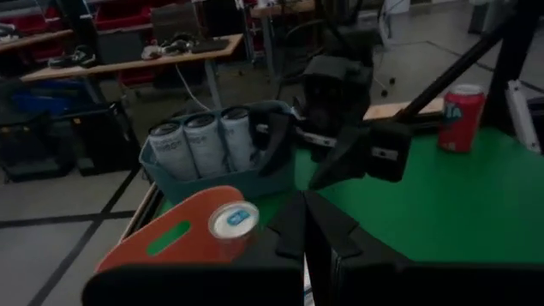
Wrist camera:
Query: Which lies at a shorter distance from the camera: pixel (460, 225) or pixel (32, 45)?
Result: pixel (460, 225)
Query: Which object lies further away from the lens, pixel (60, 181) or pixel (523, 134)?
Result: pixel (60, 181)
Query: what depth is pixel (349, 165) at
Use millimeters.
Result: 272
Query: How far is pixel (412, 146) from where the picture was taken? Use millimeters.
Result: 590
Query: Find the distance between pixel (184, 28) and the camera. Use millimeters.
Result: 2777
Query: Give an estimate of the distance between pixel (60, 181) and pixel (412, 146). Use millimeters.
Result: 2720
Query: How much distance lies between pixel (32, 45) and pixel (184, 28), point to point? Use millimeters.
Result: 1837
